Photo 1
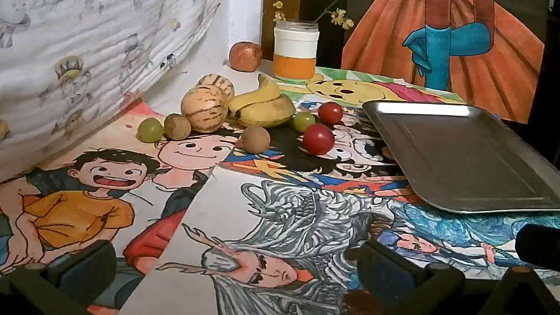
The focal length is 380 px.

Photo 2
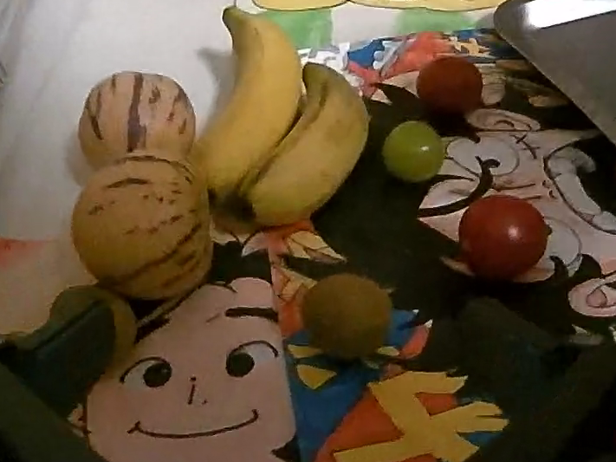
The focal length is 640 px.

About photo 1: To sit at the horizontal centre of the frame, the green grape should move right.
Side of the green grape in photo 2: right.
